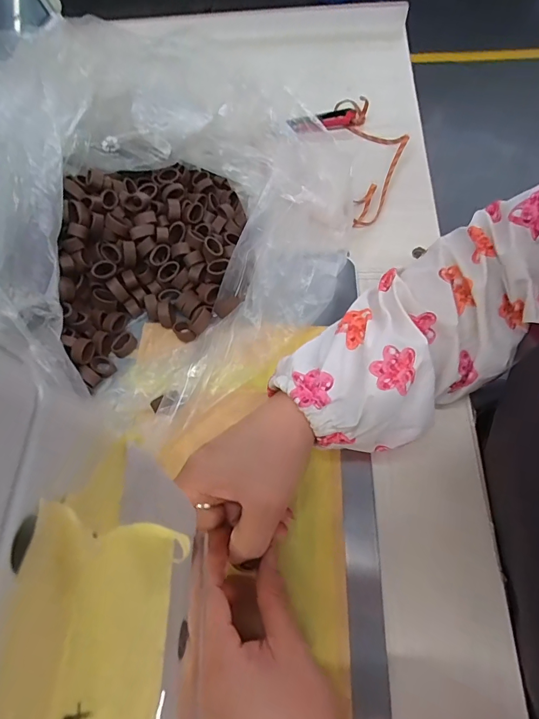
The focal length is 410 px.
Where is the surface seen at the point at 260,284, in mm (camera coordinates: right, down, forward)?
(-7, -61, 330)

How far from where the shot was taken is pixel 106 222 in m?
0.34

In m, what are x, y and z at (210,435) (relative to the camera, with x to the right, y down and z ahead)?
(-0.045, 0.059, 0.312)

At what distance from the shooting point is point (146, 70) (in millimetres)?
406

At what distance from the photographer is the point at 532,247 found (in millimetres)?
249

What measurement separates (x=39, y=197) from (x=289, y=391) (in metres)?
0.23

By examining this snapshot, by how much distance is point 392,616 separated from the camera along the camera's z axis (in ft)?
0.85

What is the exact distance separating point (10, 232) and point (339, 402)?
0.24 metres

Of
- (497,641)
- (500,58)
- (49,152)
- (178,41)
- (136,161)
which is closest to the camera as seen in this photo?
(497,641)

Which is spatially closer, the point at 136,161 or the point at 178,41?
the point at 136,161

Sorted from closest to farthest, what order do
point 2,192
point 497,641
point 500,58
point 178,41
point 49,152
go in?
point 497,641, point 2,192, point 49,152, point 178,41, point 500,58

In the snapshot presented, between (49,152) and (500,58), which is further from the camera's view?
(500,58)

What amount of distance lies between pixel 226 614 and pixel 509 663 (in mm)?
173

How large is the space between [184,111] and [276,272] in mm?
178

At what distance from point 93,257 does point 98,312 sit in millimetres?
47

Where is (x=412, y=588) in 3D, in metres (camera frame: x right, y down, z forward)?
(0.094, 0.150, 0.267)

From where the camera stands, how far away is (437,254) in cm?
27.7

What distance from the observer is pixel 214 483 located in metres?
0.23

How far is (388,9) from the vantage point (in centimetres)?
48.6

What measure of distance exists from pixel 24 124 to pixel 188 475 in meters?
0.31

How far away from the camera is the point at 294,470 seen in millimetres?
230

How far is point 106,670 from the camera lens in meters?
0.07

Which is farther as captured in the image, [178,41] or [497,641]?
[178,41]
